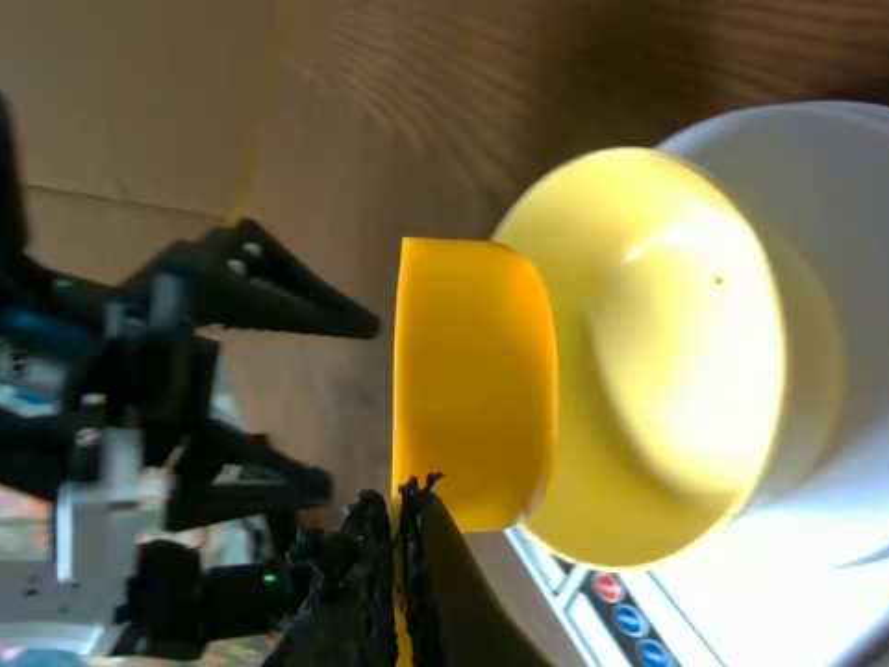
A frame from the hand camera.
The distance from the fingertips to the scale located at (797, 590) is 150 millimetres.
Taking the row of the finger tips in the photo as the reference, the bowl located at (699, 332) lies above it.
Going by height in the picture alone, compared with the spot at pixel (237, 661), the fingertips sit higher.
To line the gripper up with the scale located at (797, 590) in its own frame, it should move 121 millimetres to the right and 69 millimetres down.
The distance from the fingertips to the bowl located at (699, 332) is 138 millimetres.
